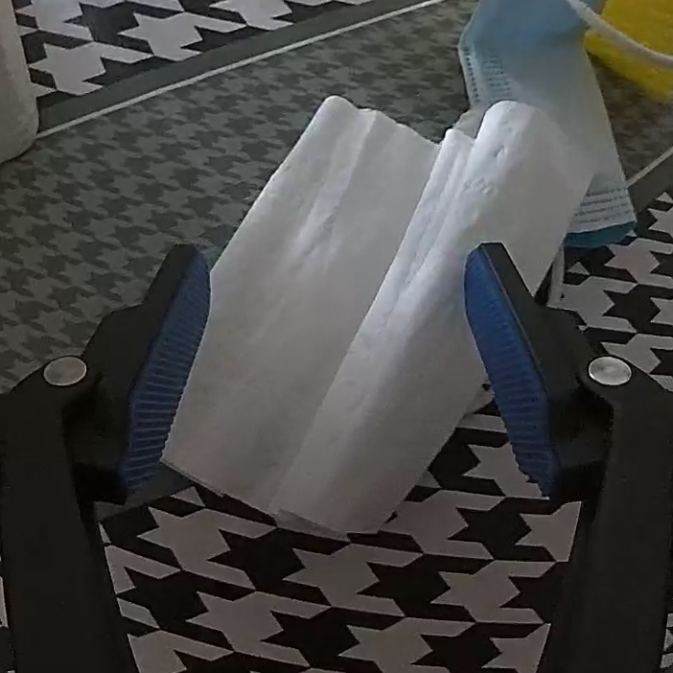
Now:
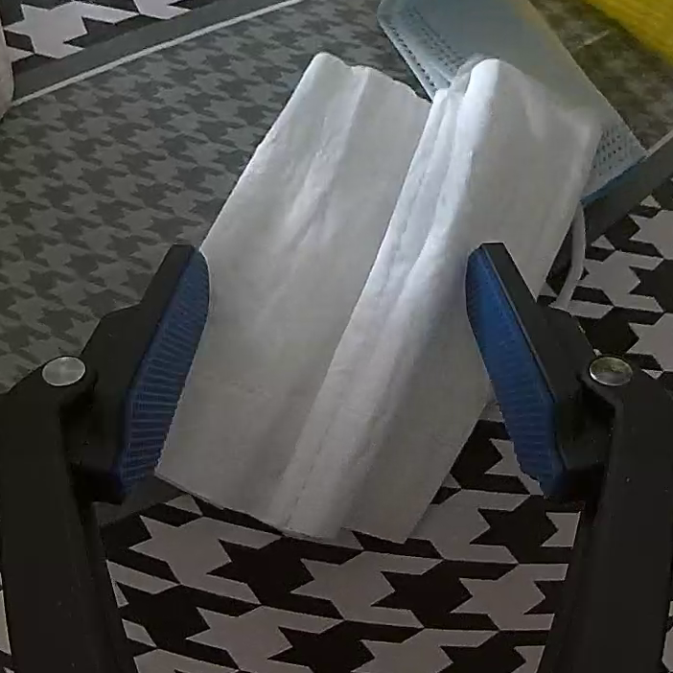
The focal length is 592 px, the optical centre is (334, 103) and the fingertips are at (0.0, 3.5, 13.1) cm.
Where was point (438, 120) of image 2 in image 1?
[449, 156]
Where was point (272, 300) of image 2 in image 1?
[278, 308]
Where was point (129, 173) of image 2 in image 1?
[145, 201]
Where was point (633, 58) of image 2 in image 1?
[616, 95]
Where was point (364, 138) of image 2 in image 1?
[369, 171]
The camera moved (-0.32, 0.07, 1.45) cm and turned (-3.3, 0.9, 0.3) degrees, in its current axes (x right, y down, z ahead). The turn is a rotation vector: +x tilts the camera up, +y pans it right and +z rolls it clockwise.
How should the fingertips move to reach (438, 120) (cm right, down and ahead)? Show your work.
Same point in image 1: (449, 156)
Lens distortion: small
Corrected for the turn = (449, 156) rotated by (3.3, -0.9, -0.3) degrees = (439, 121)
Disparity in x = 439 - 438 = 1 px, too small to triangulate
Depth by eye ≈ 13.1 cm
Right of the camera = (x - centre x) · depth / focal length = (438 - 334) · 13.1 / 592 = 2.3 cm
Down from the camera = (y - centre y) · depth / focal length = (120 - 103) · 13.1 / 592 = 0.4 cm
Offset = (right, down, depth) - fingertips = (2.3, 0.4, 13.1) - (0.0, 3.5, 13.1) = (2.3, -3.1, 0.0) cm
Between the fingers? no
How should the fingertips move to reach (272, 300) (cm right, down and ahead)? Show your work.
Same point in image 1: (278, 308)
Lens distortion: too large to triangulate
Depth by eye ≈ 11.4 cm
Right of the camera ≈ -1.2 cm
Down from the camera ≈ 4.0 cm
Offset = (right, down, depth) - fingertips = (-1.2, 4.0, 11.4) - (0.0, 3.5, 13.1) = (-1.2, 0.5, -1.7) cm
Between the fingers? yes
